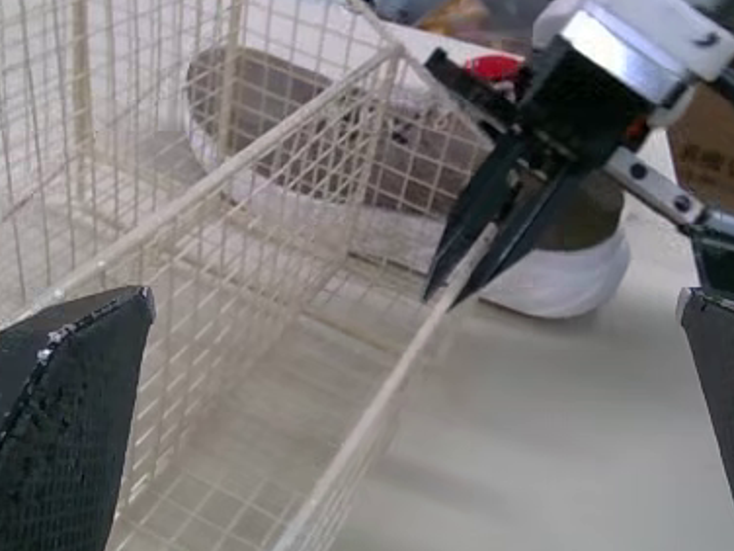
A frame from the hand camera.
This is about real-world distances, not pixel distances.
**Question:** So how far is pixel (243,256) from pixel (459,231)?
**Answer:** About 127 millimeters, straight-line.

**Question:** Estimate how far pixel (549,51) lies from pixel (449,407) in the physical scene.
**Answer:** approx 167 millimeters

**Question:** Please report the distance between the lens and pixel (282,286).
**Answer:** Estimated at 386 millimeters.

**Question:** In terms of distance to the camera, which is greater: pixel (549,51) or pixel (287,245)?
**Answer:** The more distant is pixel (287,245).

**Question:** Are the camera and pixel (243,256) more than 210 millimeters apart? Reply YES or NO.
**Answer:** YES.

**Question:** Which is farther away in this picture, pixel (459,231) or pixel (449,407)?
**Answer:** It would be pixel (449,407).

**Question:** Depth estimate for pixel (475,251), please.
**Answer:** That's 290 millimeters.

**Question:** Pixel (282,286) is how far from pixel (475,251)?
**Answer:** That's roughly 128 millimeters.

